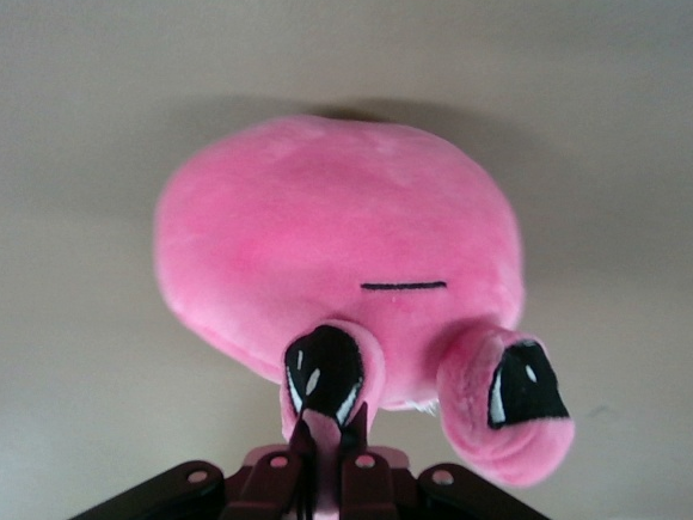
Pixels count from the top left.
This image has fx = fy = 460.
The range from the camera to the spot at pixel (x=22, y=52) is 29.3 centimeters.
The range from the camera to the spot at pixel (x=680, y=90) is 27.3 centimeters.
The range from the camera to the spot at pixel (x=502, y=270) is 23.3 centimeters.
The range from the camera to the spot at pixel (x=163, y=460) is 52.2 centimeters.
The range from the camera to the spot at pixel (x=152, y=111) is 30.7 centimeters.
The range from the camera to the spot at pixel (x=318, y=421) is 13.5 centimeters.
